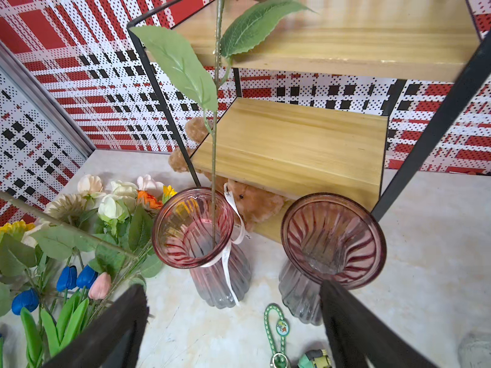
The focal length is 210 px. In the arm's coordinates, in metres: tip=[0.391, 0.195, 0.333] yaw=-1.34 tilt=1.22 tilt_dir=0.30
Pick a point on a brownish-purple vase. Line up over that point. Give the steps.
Brownish-purple vase: pixel (333, 238)
Going straight down, the gripper lands at: (266, 362)
Gap right in the picture ≈ 0.099 m
Gap up in the picture ≈ 0.096 m
Picture right, in the arm's axes = (cos(yaw), sin(yaw)) = (cos(-1.34), sin(-1.34)) = (0.229, -0.973)
Picture up, in the arm's axes = (-sin(yaw), cos(yaw)) = (0.973, 0.229)
Move = gap right · picture right + gap up · picture up = 0.099 · (0.229, -0.973) + 0.096 · (0.973, 0.229) = (0.116, -0.074) m
Goal = tip + move = (0.391, 0.195) + (0.116, -0.074) = (0.507, 0.121) m
Length of the move = √(0.116² + (-0.074)²) = 0.138 m
Lined up to begin with (within 0.02 m)? 0.138 ≥ 0.02, so no
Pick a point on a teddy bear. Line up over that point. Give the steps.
Teddy bear: pixel (253, 197)
Going straight down, the gripper lands at: (266, 362)
Gap right in the picture ≈ 0.005 m (measured in the arm's xy plane; from this camera angle, the point appears left of the landing spot)
Gap up in the picture ≈ 0.218 m
Picture right, in the arm's axes = (cos(yaw), sin(yaw)) = (cos(-1.34), sin(-1.34)) = (0.229, -0.973)
Picture up, in the arm's axes = (-sin(yaw), cos(yaw)) = (0.973, 0.229)
Move = gap right · picture right + gap up · picture up = 0.005 · (0.229, -0.973) + 0.218 · (0.973, 0.229) = (0.213, 0.045) m
Goal = tip + move = (0.391, 0.195) + (0.213, 0.045) = (0.604, 0.240) m
Length of the move = √(0.213² + 0.045²) = 0.218 m
Lined up to begin with (within 0.02 m)? 0.218 ≥ 0.02, so no
